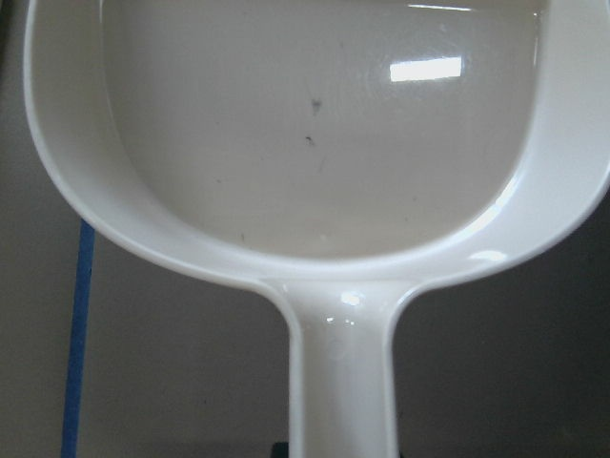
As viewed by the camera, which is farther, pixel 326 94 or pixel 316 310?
pixel 326 94

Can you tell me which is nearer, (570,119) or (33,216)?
(570,119)

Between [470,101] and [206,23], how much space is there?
12.5 centimetres

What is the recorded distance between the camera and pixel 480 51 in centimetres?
20.7

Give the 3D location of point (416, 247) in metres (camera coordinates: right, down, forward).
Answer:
(0.049, 0.007, 0.194)

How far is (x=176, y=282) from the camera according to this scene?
1.000ft

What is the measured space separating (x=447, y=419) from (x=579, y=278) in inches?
5.30

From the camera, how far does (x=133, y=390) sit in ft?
0.961

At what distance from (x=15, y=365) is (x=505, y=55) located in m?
0.347

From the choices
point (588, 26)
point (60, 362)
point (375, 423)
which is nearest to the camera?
point (375, 423)

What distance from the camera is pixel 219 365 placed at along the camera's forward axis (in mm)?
296

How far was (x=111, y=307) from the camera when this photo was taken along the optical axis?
0.302 metres

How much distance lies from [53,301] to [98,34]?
0.191m

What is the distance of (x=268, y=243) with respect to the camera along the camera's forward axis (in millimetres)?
191

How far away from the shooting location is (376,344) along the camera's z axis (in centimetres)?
12.8

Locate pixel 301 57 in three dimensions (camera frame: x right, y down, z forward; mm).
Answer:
(-2, -79, 200)

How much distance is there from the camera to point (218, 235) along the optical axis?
0.190 m

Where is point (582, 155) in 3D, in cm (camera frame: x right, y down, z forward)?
(11.3, -3.1, 18.0)

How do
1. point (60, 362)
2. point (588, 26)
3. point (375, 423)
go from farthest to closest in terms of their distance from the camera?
1. point (60, 362)
2. point (588, 26)
3. point (375, 423)

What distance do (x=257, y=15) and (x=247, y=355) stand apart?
0.206m

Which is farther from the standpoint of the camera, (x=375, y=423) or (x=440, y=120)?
(x=440, y=120)

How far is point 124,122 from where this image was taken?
194mm

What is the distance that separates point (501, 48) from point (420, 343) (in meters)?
0.187
